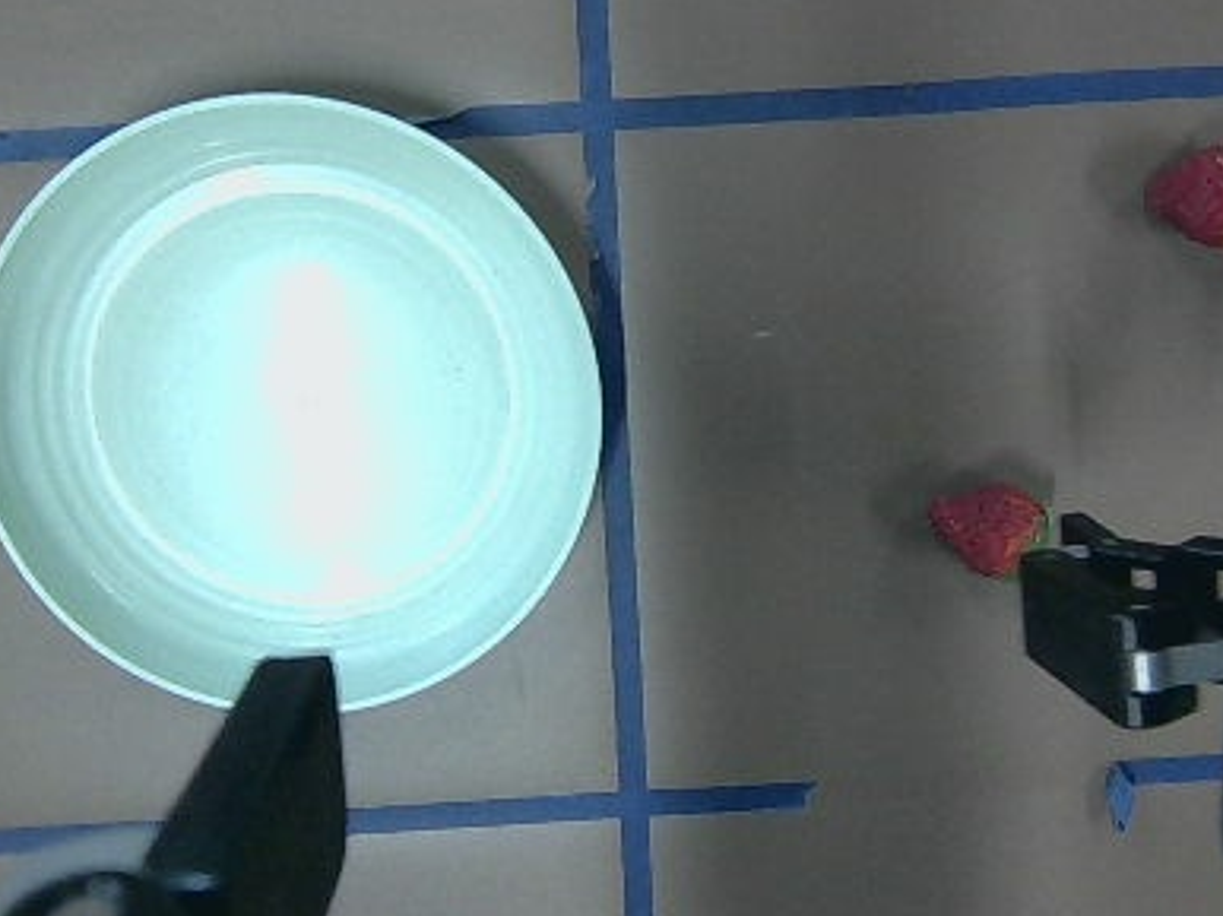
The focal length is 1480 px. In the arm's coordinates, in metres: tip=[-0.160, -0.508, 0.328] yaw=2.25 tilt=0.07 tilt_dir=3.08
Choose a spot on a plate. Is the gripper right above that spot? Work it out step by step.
Plate: at (286, 385)
Where the gripper would land: (689, 295)
Gap right in the picture ~ -0.130 m
Gap up in the picture ~ -0.025 m
Picture right, in the arm's axes = (cos(yaw), sin(yaw)) = (cos(2.25), sin(2.25)) = (-0.628, 0.778)
Picture up, in the arm's axes = (-sin(yaw), cos(yaw)) = (-0.778, -0.628)
Move = gap right * picture right + gap up * picture up = -0.130 * (-0.628, 0.778) + (-0.025) * (-0.778, -0.628) = (0.101, -0.085) m
Goal = tip + move = (-0.160, -0.508) + (0.101, -0.085) = (-0.059, -0.593) m
Distance to move = sqrt(0.101**2 + (-0.085)**2) = 0.132 m
Lined up (within 0.02 m)? 0.132 >= 0.02, so no
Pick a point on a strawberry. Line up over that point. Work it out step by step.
Strawberry: at (999, 521)
Where the gripper would land: (689, 295)
Gap right in the picture ~ 0.098 m
Gap up in the picture ~ -0.073 m
Picture right, in the arm's axes = (cos(yaw), sin(yaw)) = (cos(2.25), sin(2.25)) = (-0.628, 0.778)
Picture up, in the arm's axes = (-sin(yaw), cos(yaw)) = (-0.778, -0.628)
Move = gap right * picture right + gap up * picture up = 0.098 * (-0.628, 0.778) + (-0.073) * (-0.778, -0.628) = (-0.005, 0.122) m
Goal = tip + move = (-0.160, -0.508) + (-0.005, 0.122) = (-0.165, -0.386) m
Distance to move = sqrt((-0.005)**2 + 0.122**2) = 0.122 m
Lined up before moving (within 0.02 m)? 0.122 >= 0.02, so no
